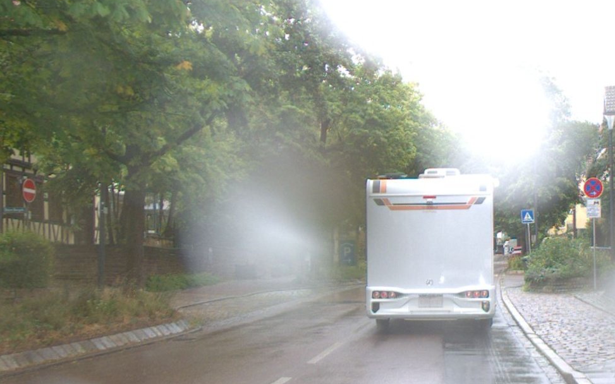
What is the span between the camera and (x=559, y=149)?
57052mm

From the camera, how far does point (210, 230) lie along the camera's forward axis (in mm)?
48343

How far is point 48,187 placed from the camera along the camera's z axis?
116ft

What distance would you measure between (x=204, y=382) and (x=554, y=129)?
48.0 meters

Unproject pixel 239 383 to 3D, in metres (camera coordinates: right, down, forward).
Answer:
(-0.73, 1.98, 11.11)

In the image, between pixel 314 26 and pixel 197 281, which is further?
pixel 197 281

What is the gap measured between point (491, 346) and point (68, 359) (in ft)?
22.3

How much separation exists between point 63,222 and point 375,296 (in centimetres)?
2442

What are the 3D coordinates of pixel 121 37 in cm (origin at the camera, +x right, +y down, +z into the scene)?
(-295, -235, 1694)

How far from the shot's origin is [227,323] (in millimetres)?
20184

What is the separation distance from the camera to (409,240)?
677 inches

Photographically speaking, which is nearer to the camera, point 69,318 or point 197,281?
point 69,318

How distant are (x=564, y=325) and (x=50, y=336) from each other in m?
8.43

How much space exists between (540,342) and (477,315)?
2194 mm

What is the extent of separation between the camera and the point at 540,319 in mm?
18967

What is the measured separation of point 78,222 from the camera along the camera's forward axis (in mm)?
40160

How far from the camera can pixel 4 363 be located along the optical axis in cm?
1340

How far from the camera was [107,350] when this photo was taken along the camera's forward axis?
15.5 m

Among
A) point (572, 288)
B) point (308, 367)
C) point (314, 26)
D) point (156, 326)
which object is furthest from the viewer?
point (572, 288)

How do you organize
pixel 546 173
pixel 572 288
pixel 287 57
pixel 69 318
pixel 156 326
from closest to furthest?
pixel 69 318 < pixel 156 326 < pixel 287 57 < pixel 572 288 < pixel 546 173

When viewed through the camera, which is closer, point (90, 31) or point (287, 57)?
point (90, 31)

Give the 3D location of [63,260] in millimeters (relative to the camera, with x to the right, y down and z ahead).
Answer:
(-8011, 2183, 34853)

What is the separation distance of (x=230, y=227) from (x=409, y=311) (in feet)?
105
